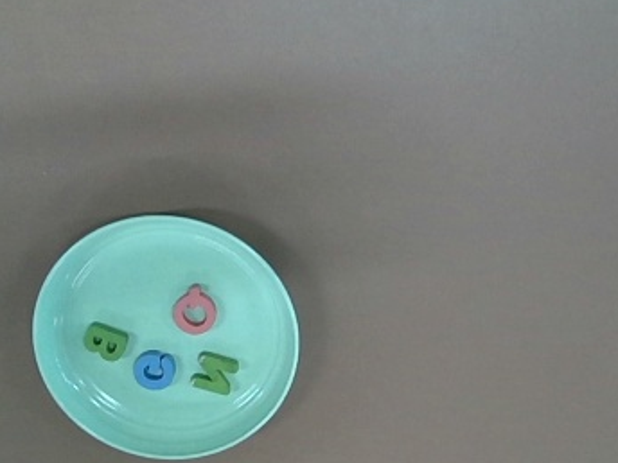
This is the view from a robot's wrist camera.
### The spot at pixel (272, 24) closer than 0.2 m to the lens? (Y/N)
N

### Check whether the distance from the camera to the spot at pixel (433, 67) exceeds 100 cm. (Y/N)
N

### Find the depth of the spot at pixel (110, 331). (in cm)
53.5 cm

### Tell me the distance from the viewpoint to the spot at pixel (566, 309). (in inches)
21.3 in

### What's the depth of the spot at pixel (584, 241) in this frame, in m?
0.527 m

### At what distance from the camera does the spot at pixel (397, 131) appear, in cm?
50.4 cm

